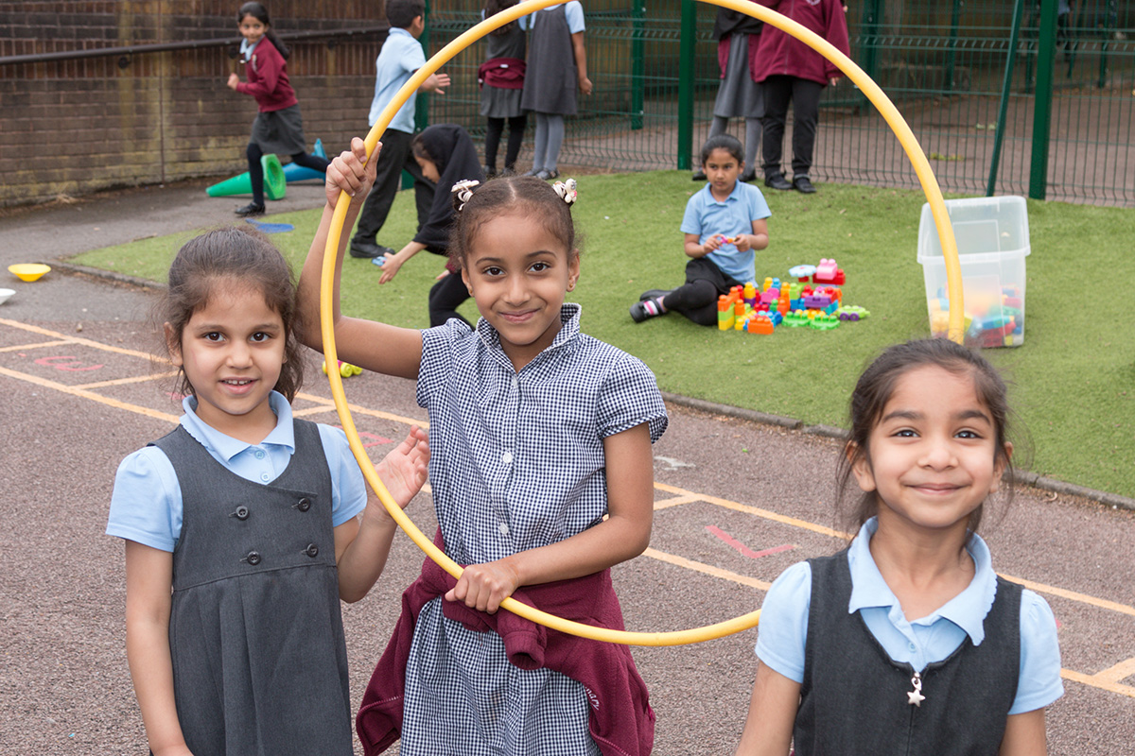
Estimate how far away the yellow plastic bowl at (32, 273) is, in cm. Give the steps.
Edge pixels: (8, 270), (51, 270)
True size: about 36.6 cm
Size in pixels = 51 - 8 = 43 px
Focal length: about 1190 px
Depth = focal length * true size / size in pixels = 1190 * 36.6 / 43 = 1012.9 cm
